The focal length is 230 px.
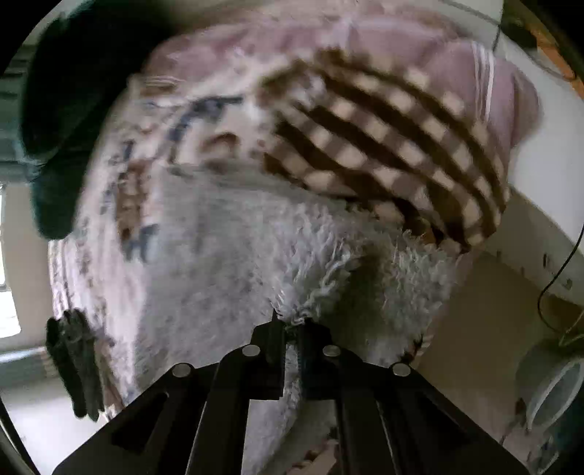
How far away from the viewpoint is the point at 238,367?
69mm

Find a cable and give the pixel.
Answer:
(558,270)

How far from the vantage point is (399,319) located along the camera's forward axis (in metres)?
0.122

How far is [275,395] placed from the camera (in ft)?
0.222

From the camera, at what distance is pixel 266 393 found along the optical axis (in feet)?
0.222

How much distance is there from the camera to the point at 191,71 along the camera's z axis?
278 mm

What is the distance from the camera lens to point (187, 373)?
2.52 inches

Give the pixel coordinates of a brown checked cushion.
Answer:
(383, 145)

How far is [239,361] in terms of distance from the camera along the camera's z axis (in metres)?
0.072
